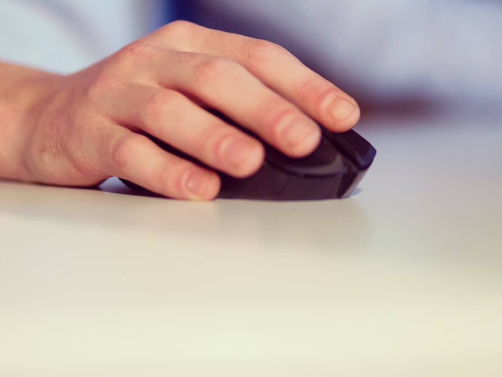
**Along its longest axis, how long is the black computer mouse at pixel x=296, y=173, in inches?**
3.8 in or so.

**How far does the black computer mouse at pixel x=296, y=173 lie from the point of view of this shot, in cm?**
Around 45.2 cm.

